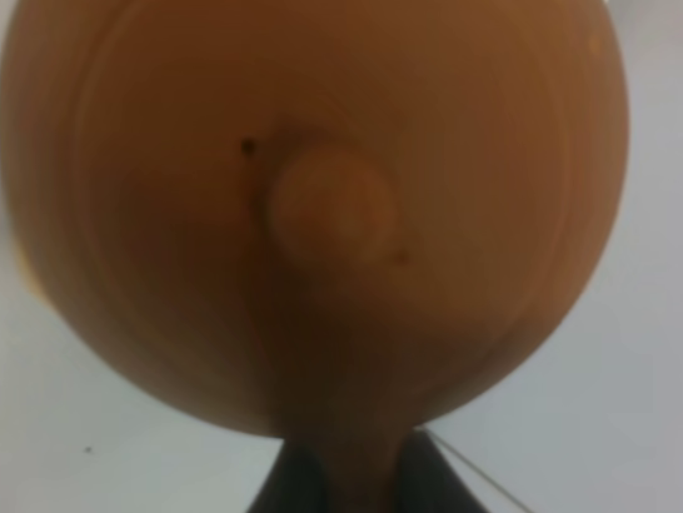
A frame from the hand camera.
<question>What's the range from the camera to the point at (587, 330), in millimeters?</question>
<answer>489</answer>
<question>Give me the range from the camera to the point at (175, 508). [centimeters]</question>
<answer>35.2</answer>
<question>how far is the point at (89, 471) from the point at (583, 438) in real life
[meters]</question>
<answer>0.341</answer>
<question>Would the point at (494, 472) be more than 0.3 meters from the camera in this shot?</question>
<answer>yes</answer>
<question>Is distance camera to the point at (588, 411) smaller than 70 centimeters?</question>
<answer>yes</answer>
